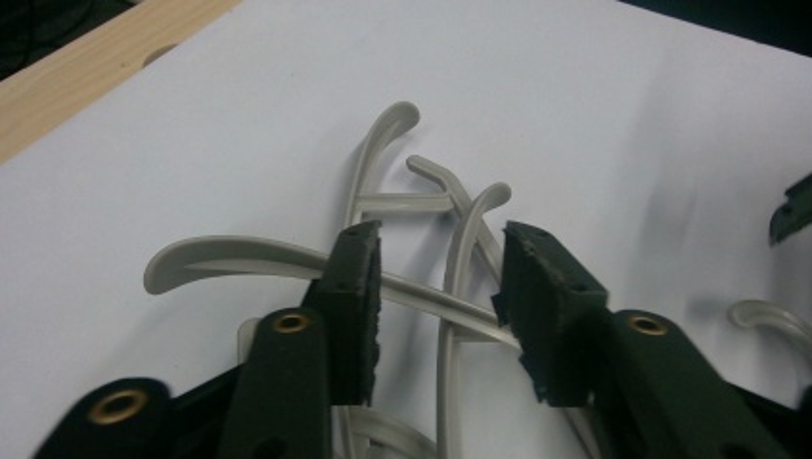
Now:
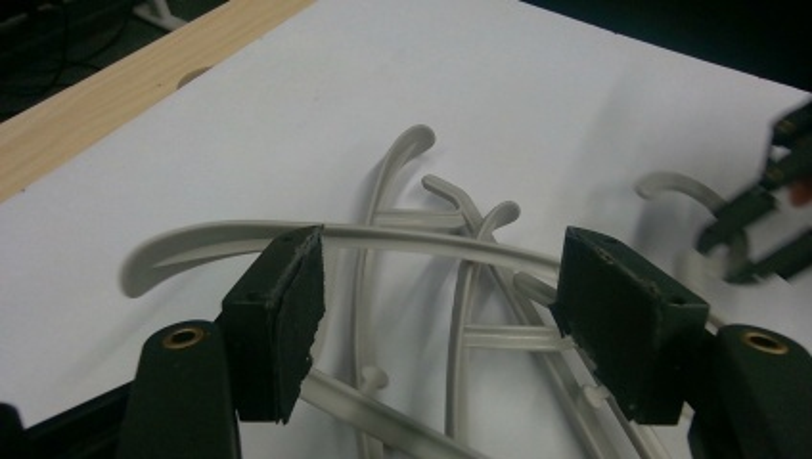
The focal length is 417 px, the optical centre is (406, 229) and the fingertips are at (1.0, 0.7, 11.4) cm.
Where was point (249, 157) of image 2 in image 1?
[222, 141]
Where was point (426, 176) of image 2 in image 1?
[411, 157]
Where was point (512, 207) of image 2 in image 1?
[503, 189]
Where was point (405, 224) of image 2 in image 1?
[389, 209]
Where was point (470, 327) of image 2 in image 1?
[460, 318]
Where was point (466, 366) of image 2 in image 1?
[455, 360]
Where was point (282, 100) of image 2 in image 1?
[255, 78]
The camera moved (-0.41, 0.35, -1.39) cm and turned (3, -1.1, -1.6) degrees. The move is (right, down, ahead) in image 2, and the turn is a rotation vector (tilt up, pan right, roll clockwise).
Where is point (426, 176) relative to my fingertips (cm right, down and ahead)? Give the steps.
Match in image 1: (411, 157)
Lens distortion: small
Corrected for the turn = (411, 157) rotated by (-3, 1.1, 1.6) degrees = (421, 180)
Disparity in x = 421 - 426 = -5 px, too small to triangulate
Depth by eye ≈ 25.0 cm
Right of the camera = (x - centre x) · depth / focal length = (426 - 406) · 25.0 / 417 = 1.2 cm
Down from the camera = (y - centre y) · depth / focal length = (176 - 229) · 25.0 / 417 = -3.2 cm
From the fingertips = (right, down, depth) - fingertips = (1.2, -3.2, 25.0) - (1.0, 0.7, 11.4) = (0.2, -3.9, 13.6) cm
Between the fingers? no
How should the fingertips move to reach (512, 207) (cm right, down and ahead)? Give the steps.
Match in image 1: (503, 189)
Lens distortion: small
Corrected for the turn = (503, 189) rotated by (-3, 1.1, 1.6) degrees = (512, 214)
Disparity in y = 214 - 207 = 7 px, too small to triangulate
Depth by eye ≈ 22.8 cm
Right of the camera = (x - centre x) · depth / focal length = (512 - 406) · 22.8 / 417 = 5.8 cm
Down from the camera = (y - centre y) · depth / focal length = (207 - 229) · 22.8 / 417 = -1.2 cm
From the fingertips = (right, down, depth) - fingertips = (5.8, -1.2, 22.8) - (1.0, 0.7, 11.4) = (4.8, -1.9, 11.4) cm
Between the fingers? no
